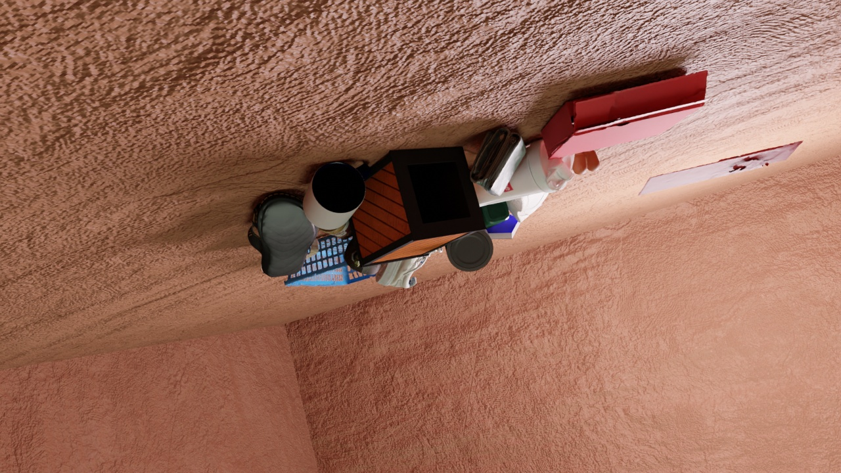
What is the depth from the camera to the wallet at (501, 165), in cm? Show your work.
Opposite edges: (516, 132), (484, 189)
Real span across the line of sight ≈ 10.5 cm
Span in the image = √((516 - 484)² + (189 - 132)²) = 65 px
Focal length ≈ 600 px
Depth = focal length × real span / span in the image = 600 × 10.5 / 65 = 96.9 cm
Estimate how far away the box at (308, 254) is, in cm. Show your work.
Opposite edges: (266, 274), (319, 243)
Real span across the line of sight ≈ 12.7 cm
Span in the image = √((319 - 266)² + (274 - 243)²) = 61 px
Depth = focal length × real span / span in the image = 600 × 12.7 / 61 = 124.9 cm
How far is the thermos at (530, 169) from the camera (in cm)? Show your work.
Opposite edges: (474, 184), (572, 165)
Real span across the line of sight ≈ 18.0 cm
Span in the image = √((572 - 474)² + (184 - 165)²) = 100 px
Depth = focal length × real span / span in the image = 600 × 18.0 / 100 = 108.0 cm
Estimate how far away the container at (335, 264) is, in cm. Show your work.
Opposite edges: (287, 277), (374, 276)
Real span across the line of sight ≈ 21.8 cm
Span in the image = √((374 - 287)² + (277 - 276)²) = 87 px
Depth = focal length × real span / span in the image = 600 × 21.8 / 87 = 150.3 cm
